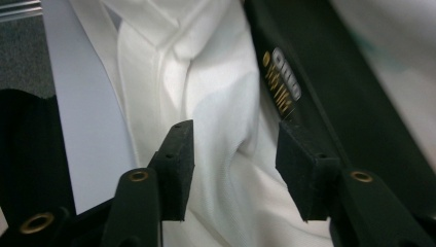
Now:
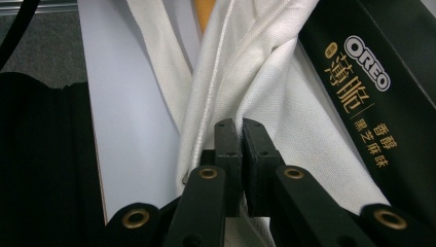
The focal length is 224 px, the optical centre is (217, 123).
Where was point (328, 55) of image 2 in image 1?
[265, 63]
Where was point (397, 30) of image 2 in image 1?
[308, 45]
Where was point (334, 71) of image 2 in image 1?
[270, 78]
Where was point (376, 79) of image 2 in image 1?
[292, 89]
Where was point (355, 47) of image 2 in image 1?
[279, 59]
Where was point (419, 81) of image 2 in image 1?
[316, 94]
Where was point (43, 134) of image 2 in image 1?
[36, 139]
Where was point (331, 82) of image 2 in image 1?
[269, 88]
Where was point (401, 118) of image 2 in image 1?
[308, 124]
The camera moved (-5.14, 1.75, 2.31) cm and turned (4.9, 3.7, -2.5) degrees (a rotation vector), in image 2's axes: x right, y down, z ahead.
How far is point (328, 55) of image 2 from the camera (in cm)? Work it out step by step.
Match in image 1: (265, 63)
Lens distortion: small
Without the rotation = (265, 63) rotated by (-4.9, -3.7, 2.5) degrees = (251, 85)
Shift in x = 251 - 328 = -77 px
Pixels from centre = 251 - 217 = 34 px
Depth = (focal length * move right - pixels from centre * move ahead) / shift = (224 * (-5.14) - 34 * 2.31) / (-77) = (-1151.36 - 78.54) / (-77) = -1229.9 / (-77) = 16.0 cm
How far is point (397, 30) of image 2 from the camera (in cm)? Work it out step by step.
Match in image 1: (308, 45)
Lens distortion: small
Without the rotation = (308, 45) rotated by (-4.9, -3.7, 2.5) degrees = (292, 71)
Shift in x = 292 - 397 = -105 px
Pixels from centre = 292 - 217 = 75 px
Depth = (focal length * move right - pixels from centre * move ahead) / shift = (224 * (-5.14) - 75 * 2.31) / (-105) = (-1151.36 - 173.25) / (-105) = -1324.61 / (-105) = 12.6 cm
